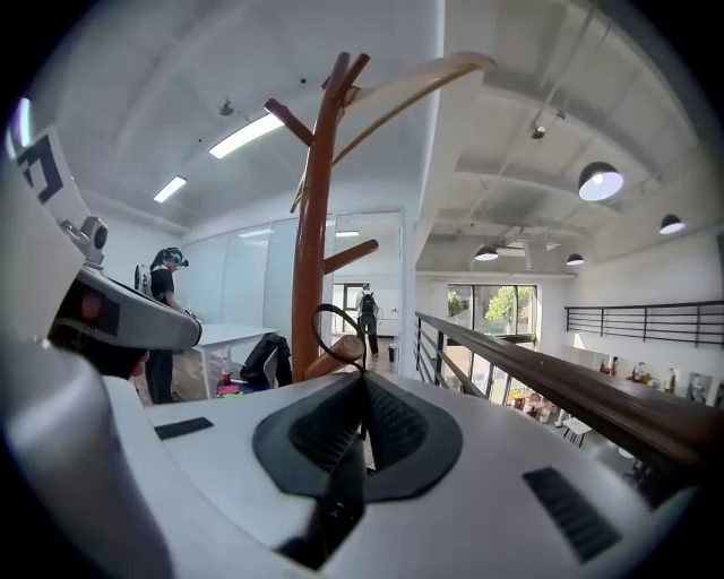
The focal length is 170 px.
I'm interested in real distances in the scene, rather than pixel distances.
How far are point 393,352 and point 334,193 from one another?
2959 millimetres

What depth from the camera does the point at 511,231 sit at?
365.5 centimetres

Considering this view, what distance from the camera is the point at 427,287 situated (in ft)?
15.192

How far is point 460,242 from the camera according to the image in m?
4.347

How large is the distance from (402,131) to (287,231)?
2.326 metres

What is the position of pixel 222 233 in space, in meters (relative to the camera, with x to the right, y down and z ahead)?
(-2.834, -1.097, 2.772)

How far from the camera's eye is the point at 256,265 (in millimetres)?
2504

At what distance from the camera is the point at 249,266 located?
2.534 metres

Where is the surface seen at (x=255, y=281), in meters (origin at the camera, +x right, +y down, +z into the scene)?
(-1.746, -0.114, 2.484)

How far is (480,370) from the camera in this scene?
4226mm

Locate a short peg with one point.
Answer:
[341,351]

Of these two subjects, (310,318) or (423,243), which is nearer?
(310,318)

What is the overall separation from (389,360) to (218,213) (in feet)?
15.801

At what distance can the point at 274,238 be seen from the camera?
247.9 centimetres

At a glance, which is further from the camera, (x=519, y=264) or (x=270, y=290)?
(x=519, y=264)

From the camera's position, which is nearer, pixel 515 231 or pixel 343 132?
pixel 343 132

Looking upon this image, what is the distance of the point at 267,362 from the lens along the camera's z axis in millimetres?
1030

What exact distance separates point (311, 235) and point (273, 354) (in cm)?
120.7
